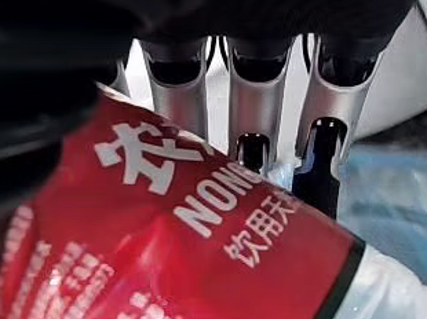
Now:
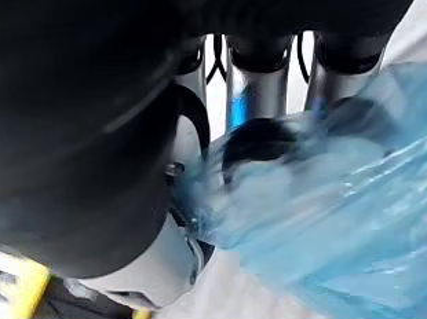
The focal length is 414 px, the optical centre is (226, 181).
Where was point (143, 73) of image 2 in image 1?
on the gripper
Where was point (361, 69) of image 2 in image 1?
on the gripper
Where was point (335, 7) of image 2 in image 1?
on the gripper
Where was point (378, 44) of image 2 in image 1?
on the gripper
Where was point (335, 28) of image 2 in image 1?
on the gripper
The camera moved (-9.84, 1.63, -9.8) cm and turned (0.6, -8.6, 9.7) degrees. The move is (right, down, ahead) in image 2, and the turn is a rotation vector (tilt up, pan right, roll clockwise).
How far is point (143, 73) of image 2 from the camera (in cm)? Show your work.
Match in image 1: it moves with the camera, so can't triangulate
Depth ≈ 5.9 cm
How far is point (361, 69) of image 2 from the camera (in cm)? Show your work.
Match in image 1: it moves with the camera, so can't triangulate
Depth ≈ 10.6 cm
